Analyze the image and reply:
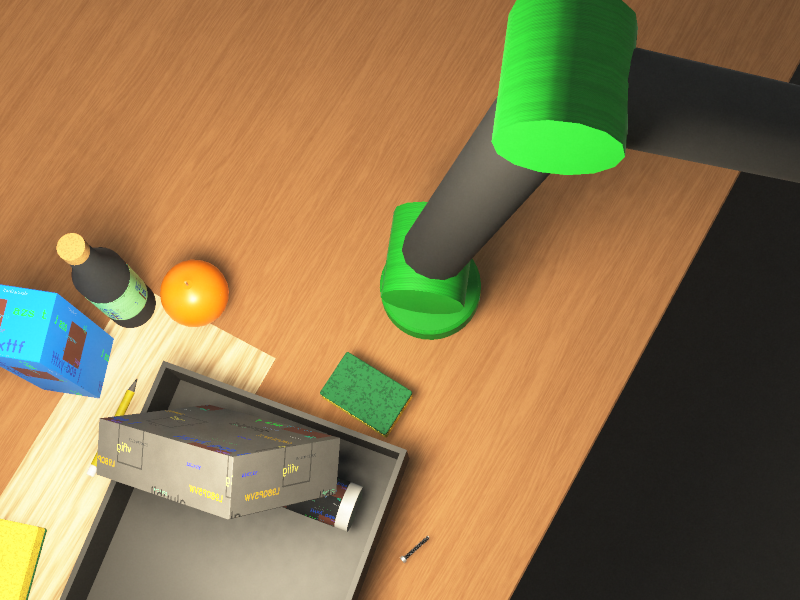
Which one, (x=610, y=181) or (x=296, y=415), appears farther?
(x=610, y=181)

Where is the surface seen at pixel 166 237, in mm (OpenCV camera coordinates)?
(-294, -79, 1412)

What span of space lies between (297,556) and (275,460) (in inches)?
9.11

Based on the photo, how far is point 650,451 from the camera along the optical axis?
220.4 centimetres

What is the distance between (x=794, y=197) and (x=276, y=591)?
1.522 m

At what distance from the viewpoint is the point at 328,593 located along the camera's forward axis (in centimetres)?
128.3

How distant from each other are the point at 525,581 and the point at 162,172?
1.141 m

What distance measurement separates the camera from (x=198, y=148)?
144.2 centimetres

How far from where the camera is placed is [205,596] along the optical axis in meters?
1.288

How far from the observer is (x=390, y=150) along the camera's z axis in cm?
143.0

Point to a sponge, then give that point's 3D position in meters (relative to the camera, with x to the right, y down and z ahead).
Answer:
[366,394], at (-0.039, 0.111, 1.318)

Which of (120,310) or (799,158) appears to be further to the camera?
(120,310)

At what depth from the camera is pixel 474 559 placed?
1.290 m

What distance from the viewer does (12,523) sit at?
1.291 meters

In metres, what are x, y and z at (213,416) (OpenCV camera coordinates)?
(-0.207, 0.129, 1.245)

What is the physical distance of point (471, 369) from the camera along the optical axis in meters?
1.349

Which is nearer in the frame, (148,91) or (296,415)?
(296,415)

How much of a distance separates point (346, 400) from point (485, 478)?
0.187m
